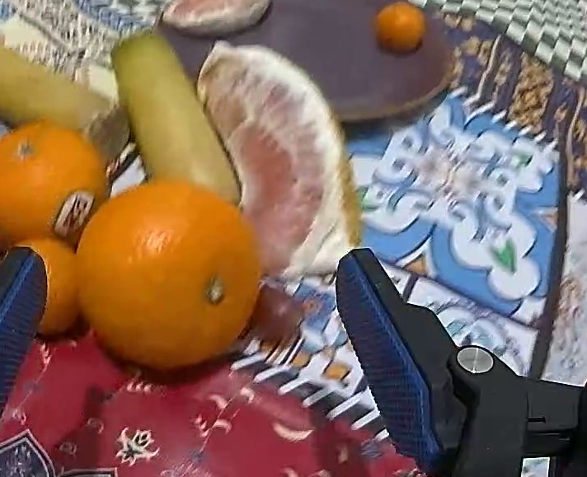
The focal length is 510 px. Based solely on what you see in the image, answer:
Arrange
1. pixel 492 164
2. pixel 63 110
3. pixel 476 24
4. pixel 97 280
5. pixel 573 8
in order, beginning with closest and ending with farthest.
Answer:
1. pixel 97 280
2. pixel 63 110
3. pixel 492 164
4. pixel 476 24
5. pixel 573 8

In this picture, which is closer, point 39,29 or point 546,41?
point 39,29

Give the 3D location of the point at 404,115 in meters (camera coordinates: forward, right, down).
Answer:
(0.274, 0.063, -0.065)

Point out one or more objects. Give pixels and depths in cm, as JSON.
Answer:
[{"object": "small mandarin", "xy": [399, 25], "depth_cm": 30.6}, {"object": "patchwork cloth", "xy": [466, 180], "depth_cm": 25.4}]

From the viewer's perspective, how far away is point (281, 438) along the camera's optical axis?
171 millimetres

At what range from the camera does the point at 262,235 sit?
0.704 ft

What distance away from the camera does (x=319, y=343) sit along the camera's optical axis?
19.7cm

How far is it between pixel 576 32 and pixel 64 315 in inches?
17.51

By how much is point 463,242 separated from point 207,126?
0.13 m

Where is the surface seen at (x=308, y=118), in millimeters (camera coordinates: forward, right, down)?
(217, 7, -51)

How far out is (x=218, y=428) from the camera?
169 millimetres

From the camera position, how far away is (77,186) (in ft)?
0.61

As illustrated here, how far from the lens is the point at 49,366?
17.1cm

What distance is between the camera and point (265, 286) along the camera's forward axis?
0.20 m

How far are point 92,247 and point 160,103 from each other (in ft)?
0.32

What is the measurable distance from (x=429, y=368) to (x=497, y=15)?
1.216ft

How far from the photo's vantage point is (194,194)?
0.17m
